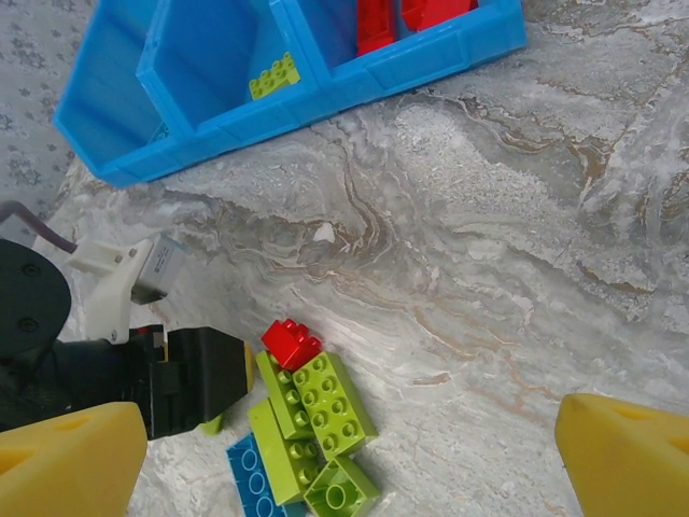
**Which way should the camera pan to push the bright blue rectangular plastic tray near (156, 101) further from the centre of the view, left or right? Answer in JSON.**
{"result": "right"}

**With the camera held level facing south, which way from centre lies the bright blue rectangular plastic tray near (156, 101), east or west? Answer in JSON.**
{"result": "east"}

